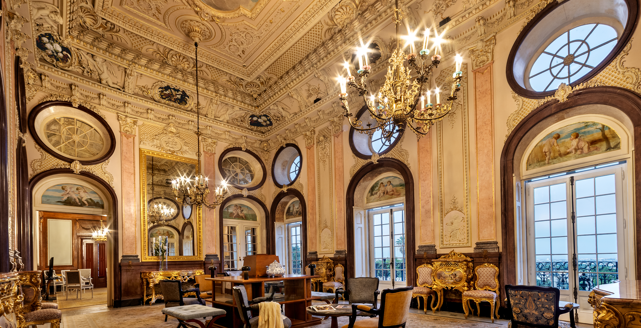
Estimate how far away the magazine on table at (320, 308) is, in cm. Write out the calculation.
Edge pixels: (310, 308), (334, 308)
True size ≈ 32.4 cm
Apparent size = 334 - 310 = 24 px
Focal length ≈ 370 px
Depth = focal length * true size / apparent size = 370 * 32.4 / 24 = 499.5 cm
